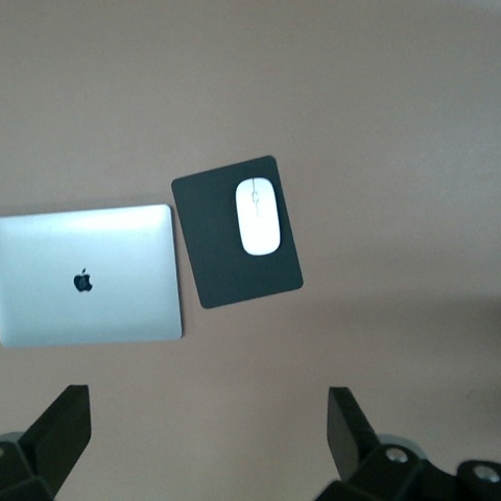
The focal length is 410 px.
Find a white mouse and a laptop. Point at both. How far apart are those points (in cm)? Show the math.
White mouse: at (255, 193), depth ≈ 59.1 cm
Laptop: at (82, 277), depth ≈ 64.0 cm
Gap across the image ≈ 29.8 cm
Depth gap = 64.0 − 59.1 = 4.9 cm
Straight-line distance = √(gap across the image² + depth gap²) = √(29.8² + 4.9²) = 30.2 cm
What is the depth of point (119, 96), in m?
0.613
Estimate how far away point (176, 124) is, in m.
0.613
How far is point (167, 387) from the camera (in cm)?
66.1
